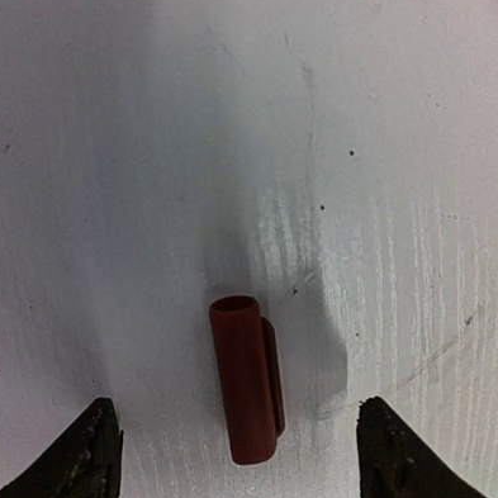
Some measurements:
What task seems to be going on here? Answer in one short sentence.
The gripper seems to be lining up to pick up a small red cap, or has just put it down.
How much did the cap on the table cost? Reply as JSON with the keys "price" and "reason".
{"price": null, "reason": "The photo doesn't show what it cost."}
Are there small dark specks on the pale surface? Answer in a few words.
Yes, a few specks.
